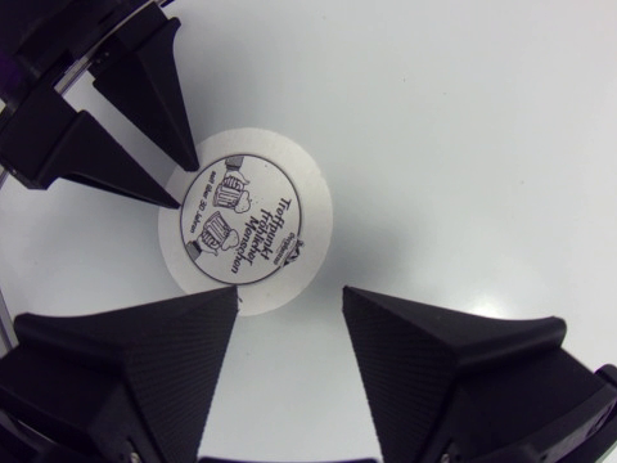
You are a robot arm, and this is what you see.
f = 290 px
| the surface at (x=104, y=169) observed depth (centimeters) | 9.0 |
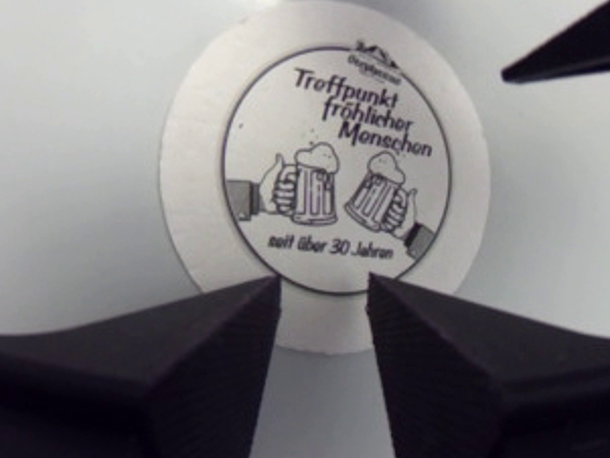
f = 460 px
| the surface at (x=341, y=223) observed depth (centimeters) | 12.8 |
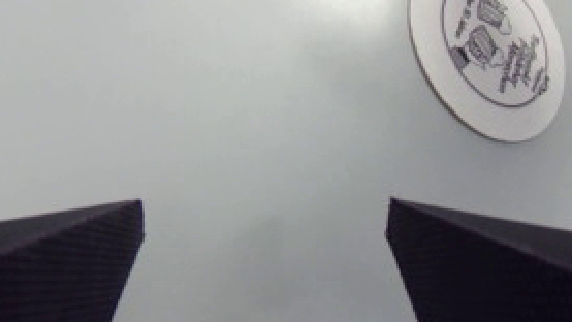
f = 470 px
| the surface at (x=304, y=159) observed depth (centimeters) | 17.7 |
